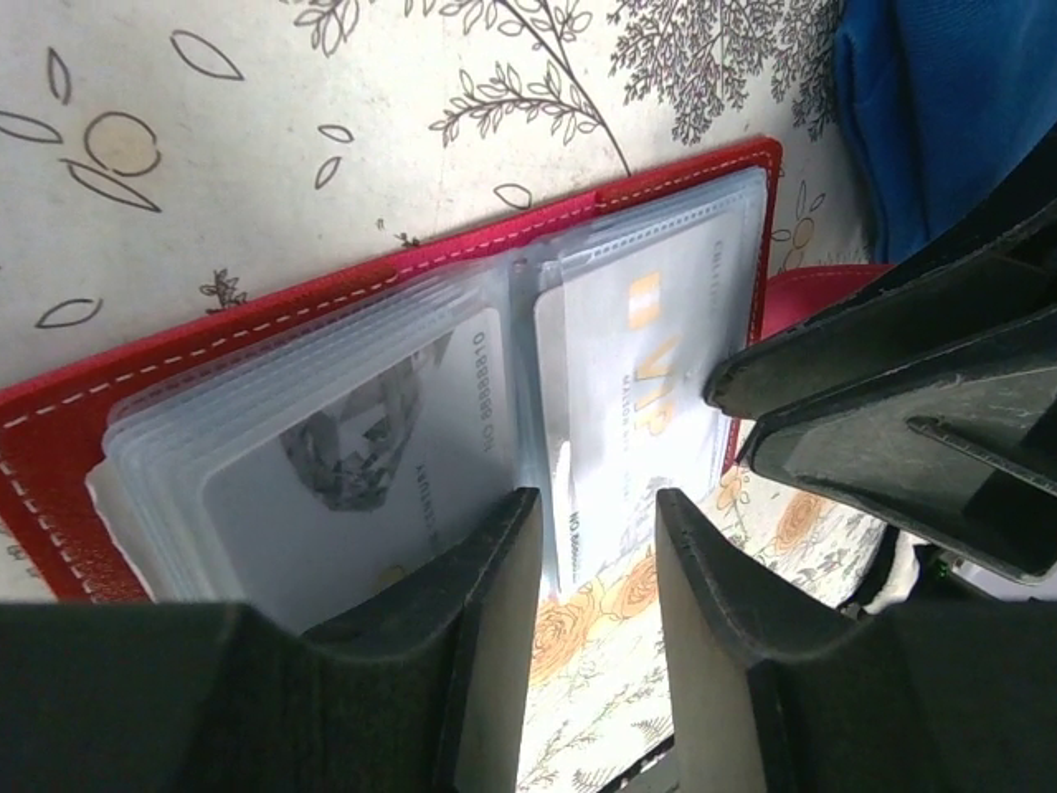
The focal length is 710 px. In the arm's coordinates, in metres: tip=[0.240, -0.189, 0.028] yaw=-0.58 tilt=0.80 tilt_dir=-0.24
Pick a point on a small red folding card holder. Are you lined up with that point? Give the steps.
Small red folding card holder: pixel (30, 433)
Going straight down, the gripper lands at: (569, 472)
Offset right in the image ≈ -0.079 m
Offset up in the image ≈ 0.048 m
Image right, in the arm's axes = (cos(yaw), sin(yaw)) = (cos(-0.58), sin(-0.58)) = (0.836, -0.548)
Image up, in the arm's axes = (-sin(yaw), cos(yaw)) = (0.548, 0.836)
Move = offset right × image right + offset up × image up = -0.079 × (0.836, -0.548) + 0.048 × (0.548, 0.836) = (-0.040, 0.083) m
Target = tip + move = (0.240, -0.189) + (-0.040, 0.083) = (0.200, -0.106) m
Length of the move = √((-0.040)² + 0.083²) = 0.092 m
Lined up (within 0.02 m)? 0.092 ≥ 0.02, so no
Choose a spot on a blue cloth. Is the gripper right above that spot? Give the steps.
Blue cloth: pixel (963, 73)
Going straight down, the gripper lands at: (569, 472)
Offset right in the image ≈ 0.108 m
Offset up in the image ≈ 0.068 m
Image right, in the arm's axes = (cos(yaw), sin(yaw)) = (cos(-0.58), sin(-0.58)) = (0.836, -0.548)
Image up, in the arm's axes = (-sin(yaw), cos(yaw)) = (0.548, 0.836)
Move = offset right × image right + offset up × image up = 0.108 × (0.836, -0.548) + 0.068 × (0.548, 0.836) = (0.128, -0.002) m
Target = tip + move = (0.240, -0.189) + (0.128, -0.002) = (0.368, -0.191) m
Length of the move = √(0.128² + (-0.002)²) = 0.128 m
Lined up (within 0.02 m)? 0.128 ≥ 0.02, so no
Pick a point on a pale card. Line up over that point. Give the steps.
Pale card: pixel (336, 508)
Going straight down, the gripper lands at: (569, 472)
Offset right in the image ≈ -0.051 m
Offset up in the image ≈ 0.026 m, ignoring height (the point only appears below the landing spot because of the viewpoint)
Image right, in the arm's axes = (cos(yaw), sin(yaw)) = (cos(-0.58), sin(-0.58)) = (0.836, -0.548)
Image up, in the arm's axes = (-sin(yaw), cos(yaw)) = (0.548, 0.836)
Move = offset right × image right + offset up × image up = -0.051 × (0.836, -0.548) + 0.026 × (0.548, 0.836) = (-0.028, 0.050) m
Target = tip + move = (0.240, -0.189) + (-0.028, 0.050) = (0.212, -0.139) m
Length of the move = √((-0.028)² + 0.050²) = 0.057 m
Lined up to begin with (within 0.02 m)? 0.057 ≥ 0.02, so no
